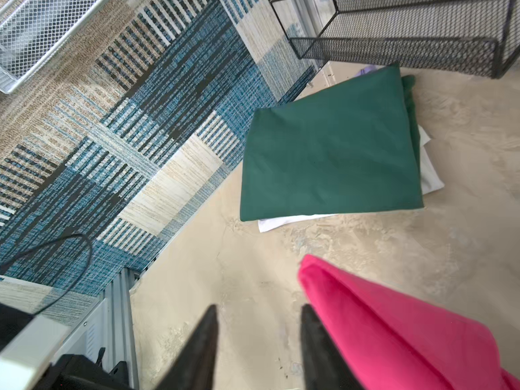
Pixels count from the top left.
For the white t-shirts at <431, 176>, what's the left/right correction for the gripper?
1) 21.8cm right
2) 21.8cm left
1

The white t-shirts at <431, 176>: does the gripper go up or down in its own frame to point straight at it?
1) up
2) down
2

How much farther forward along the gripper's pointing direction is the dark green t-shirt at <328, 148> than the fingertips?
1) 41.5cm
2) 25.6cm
2

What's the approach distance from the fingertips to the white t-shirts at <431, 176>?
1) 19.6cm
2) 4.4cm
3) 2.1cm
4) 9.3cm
1

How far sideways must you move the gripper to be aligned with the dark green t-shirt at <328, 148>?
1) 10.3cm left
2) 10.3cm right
2

